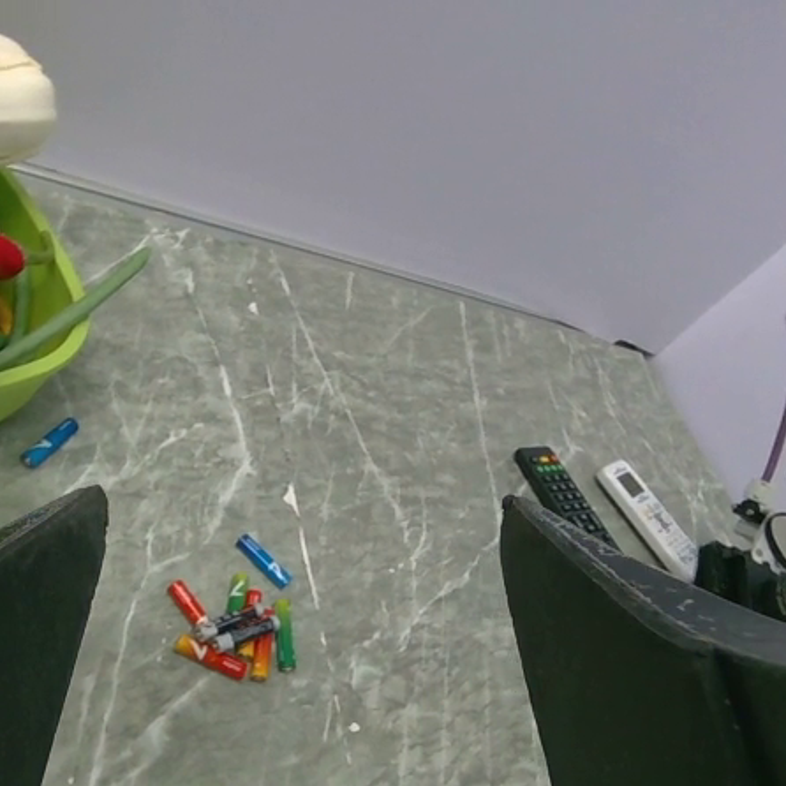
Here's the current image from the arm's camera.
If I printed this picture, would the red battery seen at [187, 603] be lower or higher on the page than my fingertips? lower
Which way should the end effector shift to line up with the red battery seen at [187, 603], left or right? left
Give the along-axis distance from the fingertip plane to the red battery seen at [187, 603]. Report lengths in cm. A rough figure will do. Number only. 10
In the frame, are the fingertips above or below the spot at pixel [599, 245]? below
